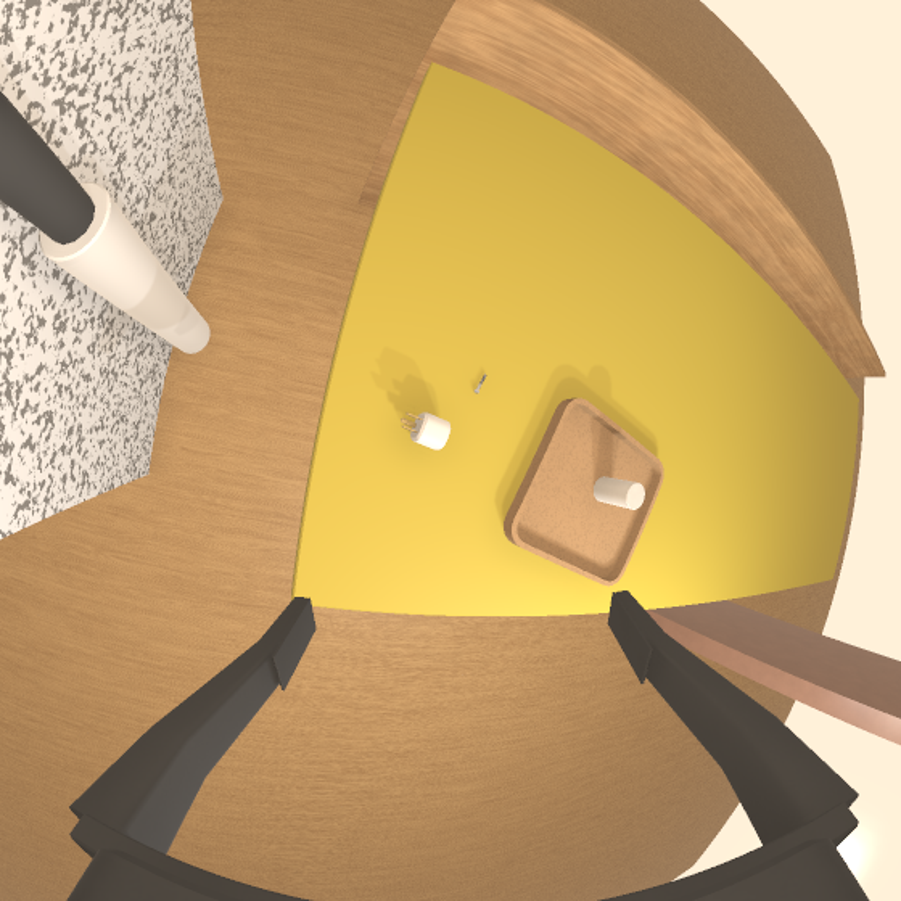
Question: What's the along-axis gap between the gripper tips and the tray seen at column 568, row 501 in metres?
Answer: 0.367 m

Question: What's the along-axis gap between the gripper tips and the plug in metres?
Answer: 0.277 m

Question: What's the along-axis gap between the gripper tips and pixel column 575, row 449 in metres?
Answer: 0.376 m

